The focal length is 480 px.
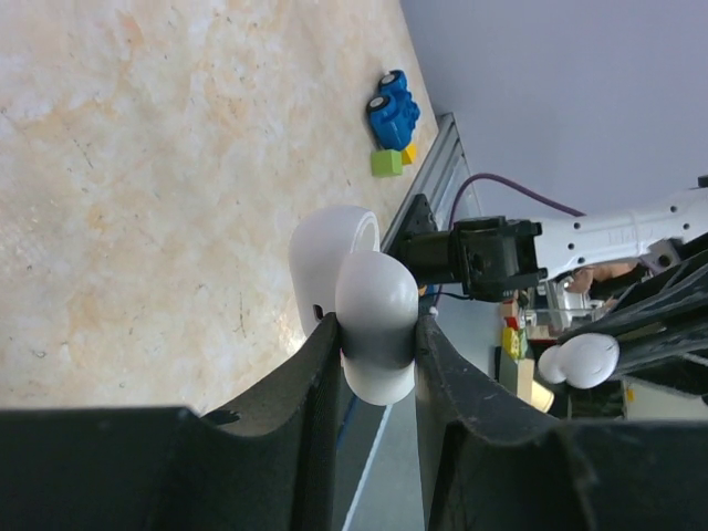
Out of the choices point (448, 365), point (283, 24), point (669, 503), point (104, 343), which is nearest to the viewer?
point (669, 503)

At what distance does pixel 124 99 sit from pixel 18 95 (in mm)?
55

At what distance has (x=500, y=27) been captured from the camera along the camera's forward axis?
63.2 cm

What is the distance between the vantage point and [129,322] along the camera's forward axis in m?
0.27

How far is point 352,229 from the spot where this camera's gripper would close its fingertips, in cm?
3.2

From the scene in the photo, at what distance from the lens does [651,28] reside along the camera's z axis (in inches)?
22.40

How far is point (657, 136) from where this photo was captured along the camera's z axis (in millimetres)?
657

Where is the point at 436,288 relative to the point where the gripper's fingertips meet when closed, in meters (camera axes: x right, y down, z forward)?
(0.104, 0.011, 0.493)

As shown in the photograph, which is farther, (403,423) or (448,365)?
(403,423)

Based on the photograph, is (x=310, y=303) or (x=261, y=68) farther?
(x=261, y=68)

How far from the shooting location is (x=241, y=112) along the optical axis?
354mm

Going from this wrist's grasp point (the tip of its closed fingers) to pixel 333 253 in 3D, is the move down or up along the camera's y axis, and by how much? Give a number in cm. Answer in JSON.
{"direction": "up", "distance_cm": 2.3}

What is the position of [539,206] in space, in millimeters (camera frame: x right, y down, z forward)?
(319, -102, 806)

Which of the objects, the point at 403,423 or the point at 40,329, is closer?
the point at 40,329

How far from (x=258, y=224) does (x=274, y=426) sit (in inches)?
12.04

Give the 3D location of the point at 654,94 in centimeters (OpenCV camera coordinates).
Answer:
(40.6, -23.1, 61.9)

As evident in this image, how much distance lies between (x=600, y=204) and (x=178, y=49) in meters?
0.69

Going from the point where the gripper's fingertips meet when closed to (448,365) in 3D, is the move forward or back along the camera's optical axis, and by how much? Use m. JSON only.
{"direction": "back", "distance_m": 0.048}

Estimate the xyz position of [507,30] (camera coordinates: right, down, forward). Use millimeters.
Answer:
(207, -318, 632)

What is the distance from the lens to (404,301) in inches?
5.06

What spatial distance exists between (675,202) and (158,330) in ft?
1.59

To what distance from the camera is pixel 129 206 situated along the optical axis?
0.897 ft

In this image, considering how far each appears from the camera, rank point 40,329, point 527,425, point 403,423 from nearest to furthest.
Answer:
1. point 527,425
2. point 40,329
3. point 403,423

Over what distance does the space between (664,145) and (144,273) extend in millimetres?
708

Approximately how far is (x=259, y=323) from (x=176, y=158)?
0.423ft

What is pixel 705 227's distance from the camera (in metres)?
0.46

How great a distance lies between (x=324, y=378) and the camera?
99mm
